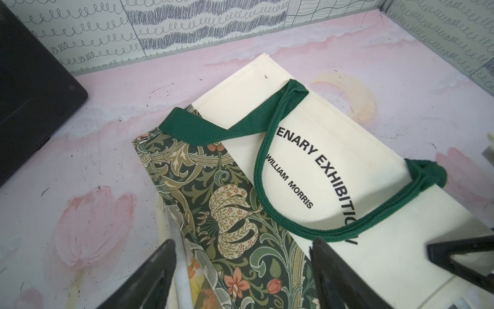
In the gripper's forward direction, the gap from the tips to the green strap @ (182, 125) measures 21.3 cm.
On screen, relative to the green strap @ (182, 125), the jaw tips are lower.
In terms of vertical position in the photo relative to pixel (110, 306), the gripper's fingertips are further up.
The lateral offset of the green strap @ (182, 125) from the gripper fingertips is 10.1 cm left.
